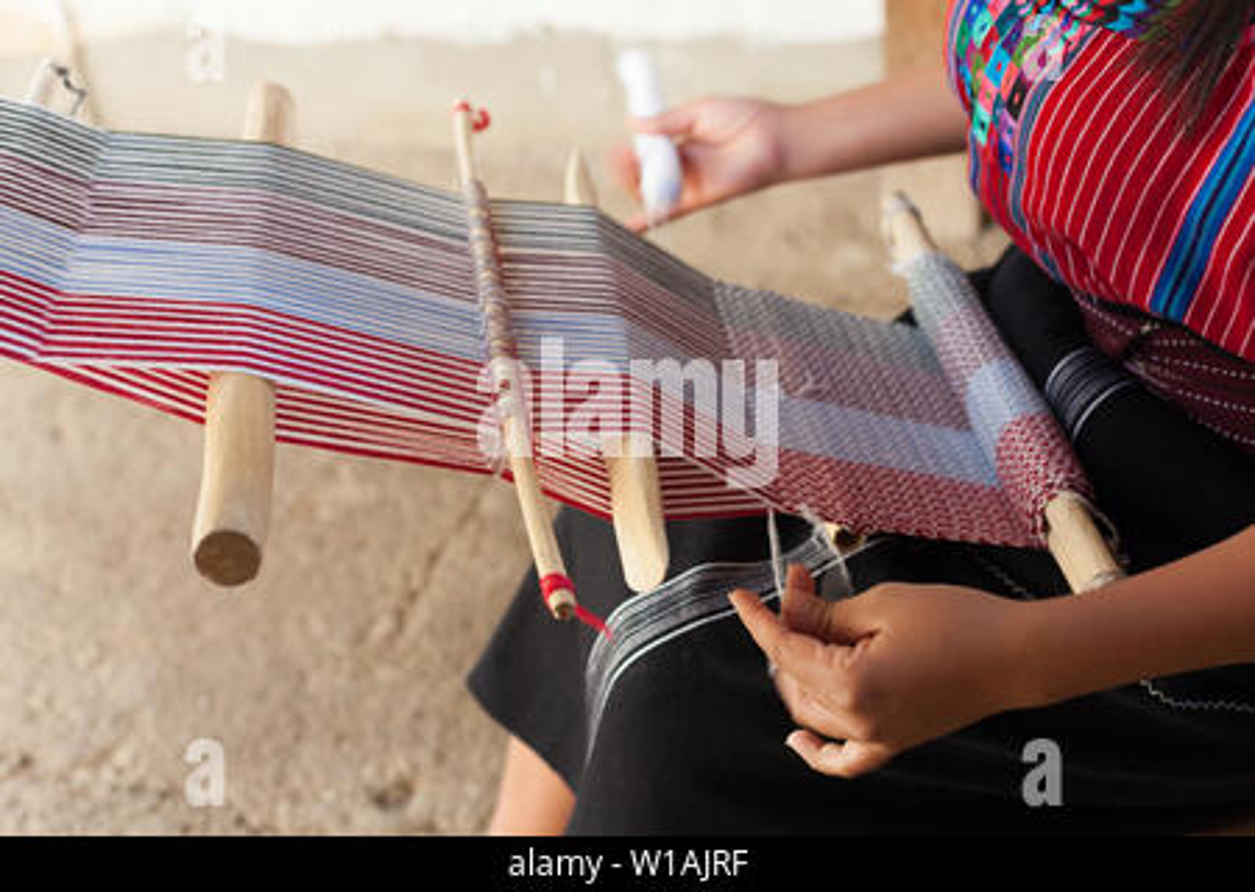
I'm curious how long the white thread spool near <651, 143> is. (in cm)
12
Can I get the width of the white thread spool near <651, 143> (cm)?
2
Need the wooden stick near <511, 377>'s length. (in cm)
27
